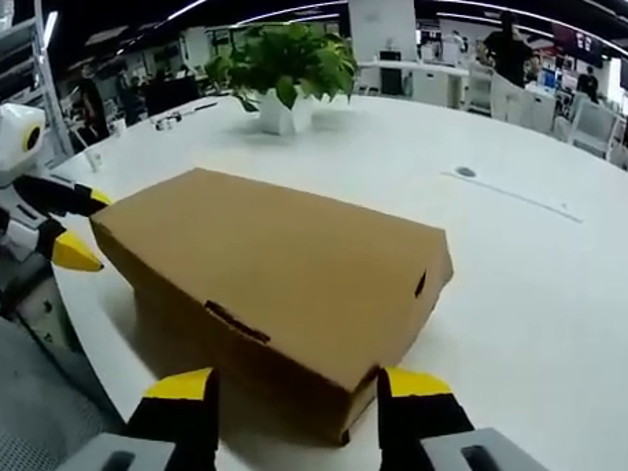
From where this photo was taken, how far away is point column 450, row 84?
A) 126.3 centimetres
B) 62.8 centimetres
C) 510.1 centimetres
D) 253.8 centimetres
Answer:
D
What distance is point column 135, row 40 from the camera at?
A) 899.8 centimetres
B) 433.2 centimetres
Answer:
B
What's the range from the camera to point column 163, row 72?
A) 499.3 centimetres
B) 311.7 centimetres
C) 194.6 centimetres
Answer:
A
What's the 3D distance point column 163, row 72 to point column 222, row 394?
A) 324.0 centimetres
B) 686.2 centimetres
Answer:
B
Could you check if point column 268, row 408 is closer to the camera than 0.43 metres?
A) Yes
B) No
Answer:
A
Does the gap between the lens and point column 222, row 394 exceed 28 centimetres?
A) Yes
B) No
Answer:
B
